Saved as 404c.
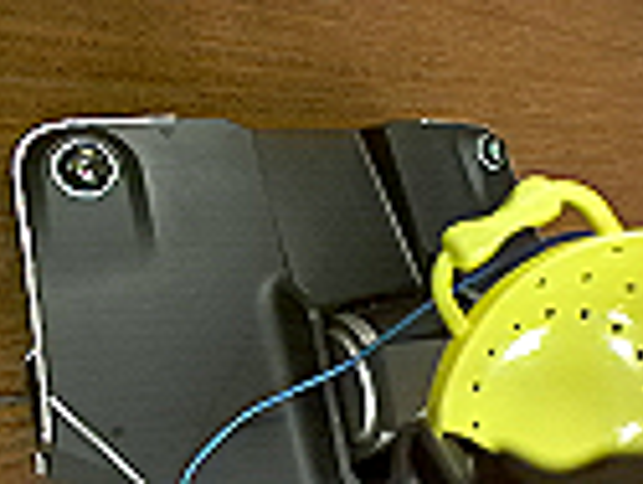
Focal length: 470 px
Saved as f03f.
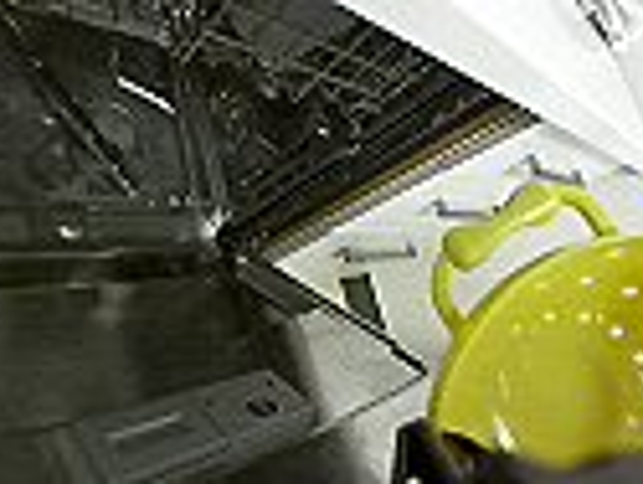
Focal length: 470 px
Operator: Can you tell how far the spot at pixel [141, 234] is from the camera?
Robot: 883 mm from the camera.
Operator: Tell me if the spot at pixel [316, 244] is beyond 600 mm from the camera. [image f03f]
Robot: Yes
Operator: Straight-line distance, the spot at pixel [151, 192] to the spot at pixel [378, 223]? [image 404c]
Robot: 279 mm
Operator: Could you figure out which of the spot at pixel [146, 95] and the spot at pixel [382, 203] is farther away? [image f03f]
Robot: I'd go with the spot at pixel [146, 95].
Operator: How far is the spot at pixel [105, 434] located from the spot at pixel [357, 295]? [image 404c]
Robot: Estimated: 284 mm.
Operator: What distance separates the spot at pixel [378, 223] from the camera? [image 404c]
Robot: The depth is 606 mm.
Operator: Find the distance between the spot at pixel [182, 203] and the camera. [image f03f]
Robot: I'd estimate 959 mm.
